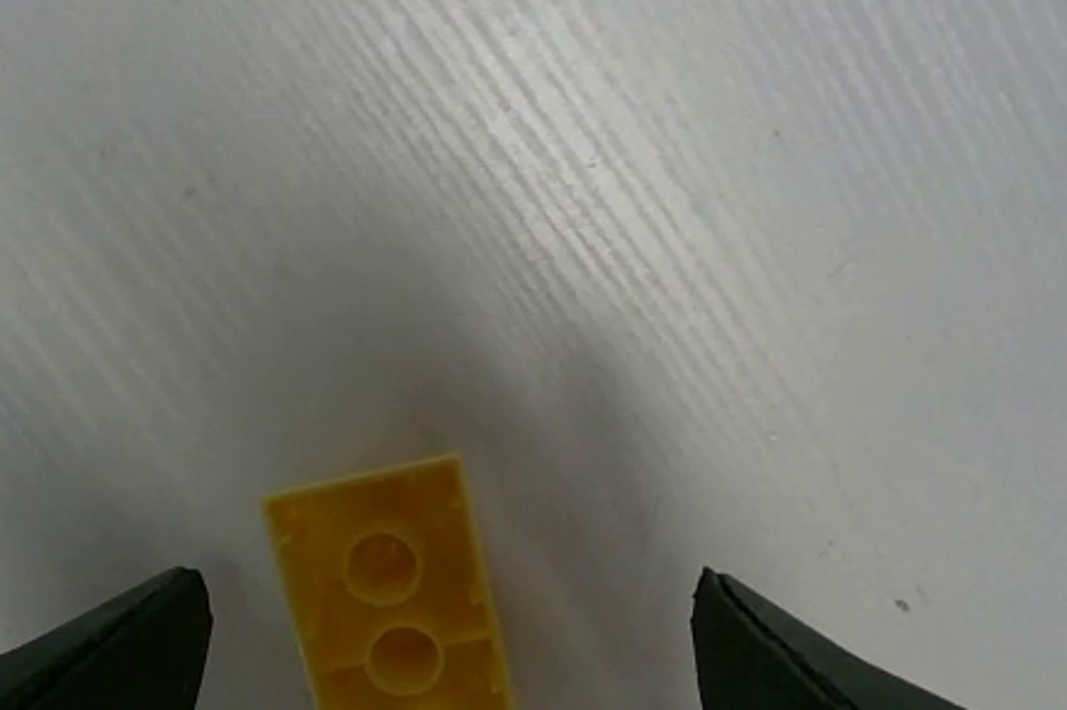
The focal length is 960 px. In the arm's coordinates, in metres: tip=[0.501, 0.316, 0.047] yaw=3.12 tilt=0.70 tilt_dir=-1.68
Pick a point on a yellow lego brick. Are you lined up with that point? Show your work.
Yellow lego brick: pixel (377, 550)
Spot straight below the gripper: (448, 590)
Offset right in the image ≈ -0.011 m
Offset up in the image ≈ 0.007 m
Image right, in the arm's axes = (cos(yaw), sin(yaw)) = (cos(3.12), sin(3.12)) = (-1.000, 0.022)
Image up, in the arm's axes = (-sin(yaw), cos(yaw)) = (-0.022, -1.000)
Move = offset right · image right + offset up · image up = -0.011 · (-1.000, 0.022) + 0.007 · (-0.022, -1.000) = (0.011, -0.007) m
Goal = tip + move = (0.501, 0.316) + (0.011, -0.007) = (0.512, 0.309) m
Distance to move = √(0.011² + (-0.007)²) = 0.013 m
Lined up (within 0.02 m)? 0.013 < 0.02, so yes
